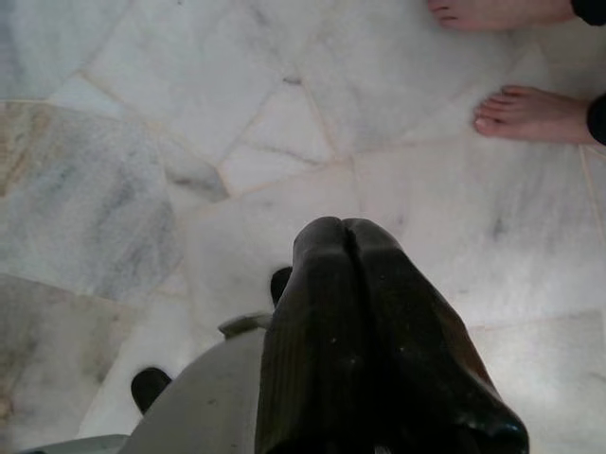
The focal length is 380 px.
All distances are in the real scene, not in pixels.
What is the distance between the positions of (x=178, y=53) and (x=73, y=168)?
27.1 centimetres

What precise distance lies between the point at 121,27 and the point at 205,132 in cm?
24.7

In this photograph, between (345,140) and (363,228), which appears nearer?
(363,228)

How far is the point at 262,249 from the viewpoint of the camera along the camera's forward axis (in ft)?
2.082

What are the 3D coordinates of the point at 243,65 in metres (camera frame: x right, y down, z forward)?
(-0.104, -0.270, 0.649)

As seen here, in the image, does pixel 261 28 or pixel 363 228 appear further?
pixel 261 28

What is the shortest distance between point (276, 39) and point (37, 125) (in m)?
0.447

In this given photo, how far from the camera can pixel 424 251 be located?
0.626 m

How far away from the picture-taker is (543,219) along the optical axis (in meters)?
0.623

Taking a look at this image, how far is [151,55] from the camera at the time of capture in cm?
66.2

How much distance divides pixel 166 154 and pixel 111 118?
0.119 m

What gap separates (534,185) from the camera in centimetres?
62.4

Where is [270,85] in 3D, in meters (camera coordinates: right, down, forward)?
(-0.058, -0.234, 0.645)

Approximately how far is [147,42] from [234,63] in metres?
0.162

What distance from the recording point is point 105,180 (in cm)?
65.6

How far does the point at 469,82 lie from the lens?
2.057 feet

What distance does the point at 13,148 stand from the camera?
671mm

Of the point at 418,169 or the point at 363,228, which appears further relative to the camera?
the point at 418,169

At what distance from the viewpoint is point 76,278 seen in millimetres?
651

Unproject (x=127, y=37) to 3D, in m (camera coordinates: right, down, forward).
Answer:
(-0.312, -0.328, 0.667)

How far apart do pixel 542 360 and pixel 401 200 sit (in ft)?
1.130
